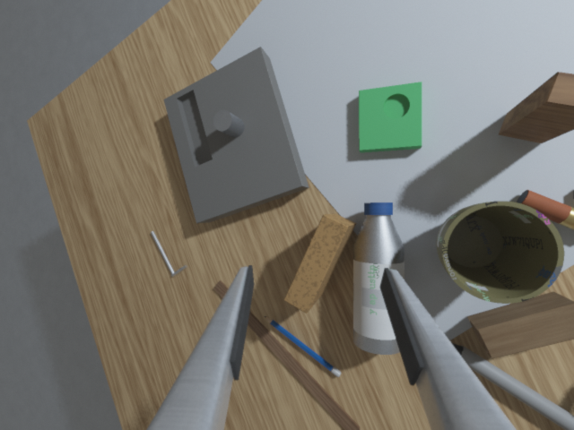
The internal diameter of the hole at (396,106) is 2.7 cm.
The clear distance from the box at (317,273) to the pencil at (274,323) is 6.5 cm.
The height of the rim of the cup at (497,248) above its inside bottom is 7.9 cm.
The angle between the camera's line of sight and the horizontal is 71°.
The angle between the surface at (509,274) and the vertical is 8°.
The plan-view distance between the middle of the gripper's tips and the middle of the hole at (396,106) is 14.6 cm.
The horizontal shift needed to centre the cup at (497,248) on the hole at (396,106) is 16.5 cm.
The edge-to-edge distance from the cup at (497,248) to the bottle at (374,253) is 3.0 cm.
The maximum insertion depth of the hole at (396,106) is 0.6 cm.
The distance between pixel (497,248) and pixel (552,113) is 13.3 cm.
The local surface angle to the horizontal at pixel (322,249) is 0°.
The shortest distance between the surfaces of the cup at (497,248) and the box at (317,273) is 7.9 cm.
